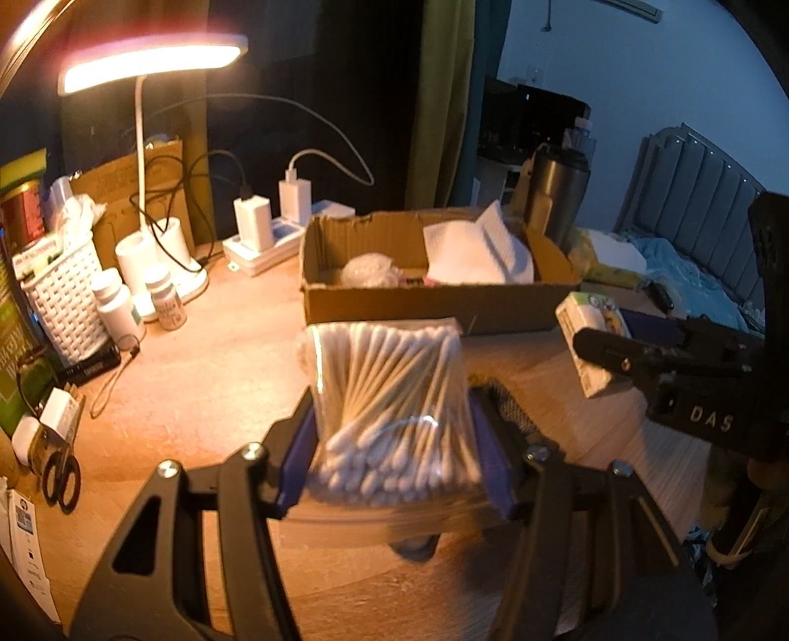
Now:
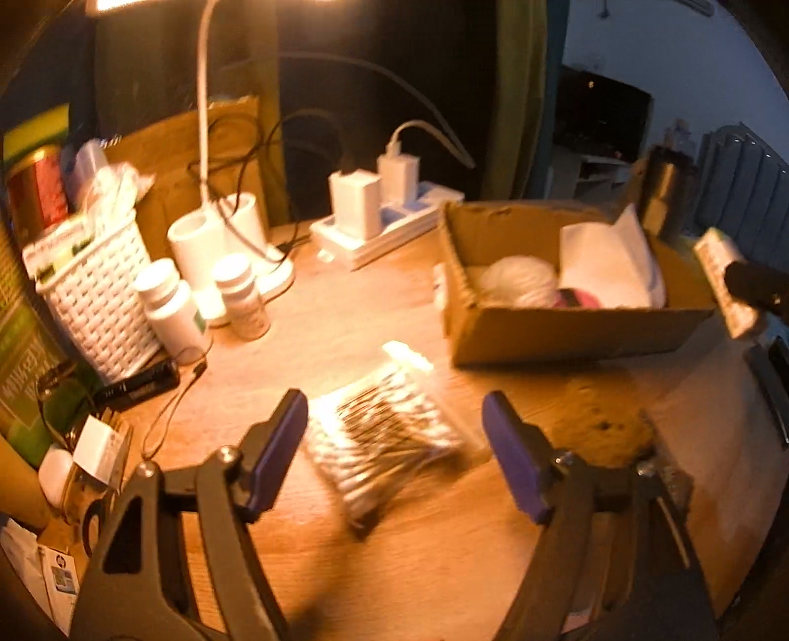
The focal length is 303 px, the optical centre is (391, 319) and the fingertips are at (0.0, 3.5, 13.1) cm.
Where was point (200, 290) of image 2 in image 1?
[137, 294]
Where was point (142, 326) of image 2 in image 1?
[95, 321]
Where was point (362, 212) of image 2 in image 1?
[255, 229]
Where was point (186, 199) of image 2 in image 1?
[129, 223]
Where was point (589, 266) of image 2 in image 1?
[451, 258]
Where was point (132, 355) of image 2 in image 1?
[87, 343]
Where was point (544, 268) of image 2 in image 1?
[384, 259]
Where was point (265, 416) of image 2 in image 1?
[174, 381]
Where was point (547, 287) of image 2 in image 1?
[384, 274]
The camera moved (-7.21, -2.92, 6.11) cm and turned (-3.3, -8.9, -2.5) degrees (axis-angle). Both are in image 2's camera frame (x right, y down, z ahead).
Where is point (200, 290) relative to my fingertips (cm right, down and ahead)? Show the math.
Same point in image 1: (137, 294)
Lens distortion: too large to triangulate
Depth by eye: about 23.3 cm
Right of the camera: about -17.2 cm
Down from the camera: about -2.6 cm
From the fingertips = (right, down, depth) - fingertips = (-17.2, -2.6, 23.3) - (0.0, 3.5, 13.1) = (-17.2, -6.1, 10.2) cm
Is that point where the fingertips would close? no
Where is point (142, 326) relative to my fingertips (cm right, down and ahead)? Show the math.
Same point in image 1: (95, 321)
Lens distortion: too large to triangulate
Depth by eye: about 18.2 cm
Right of the camera: about -20.0 cm
Down from the camera: about 0.6 cm
From the fingertips = (right, down, depth) - fingertips = (-20.0, 0.6, 18.2) - (0.0, 3.5, 13.1) = (-20.0, -2.9, 5.1) cm
Is that point where the fingertips would close? no
